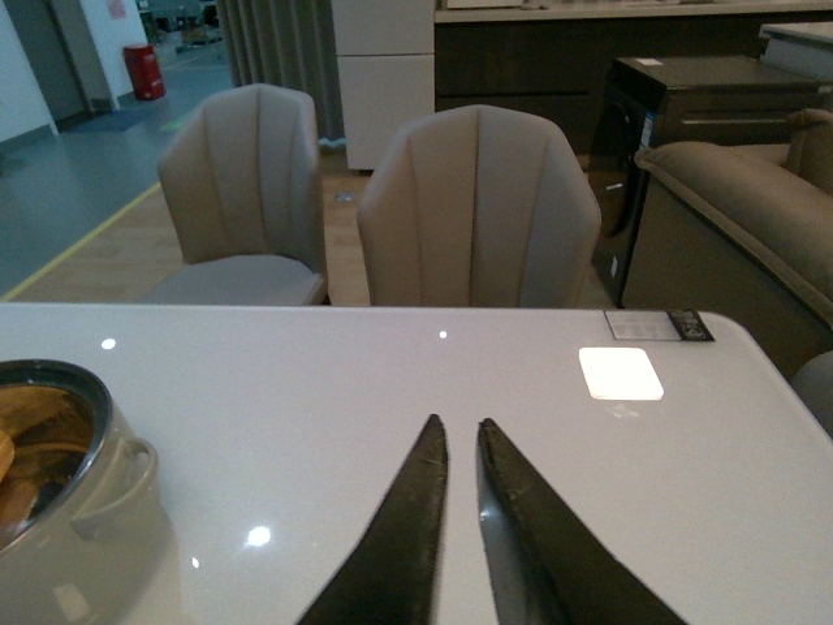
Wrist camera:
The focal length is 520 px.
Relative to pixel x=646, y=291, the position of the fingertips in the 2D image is lower.
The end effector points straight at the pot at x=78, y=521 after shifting 233 mm left and 217 mm down.
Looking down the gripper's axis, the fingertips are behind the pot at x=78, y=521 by 151 mm.
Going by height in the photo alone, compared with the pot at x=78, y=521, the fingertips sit higher.
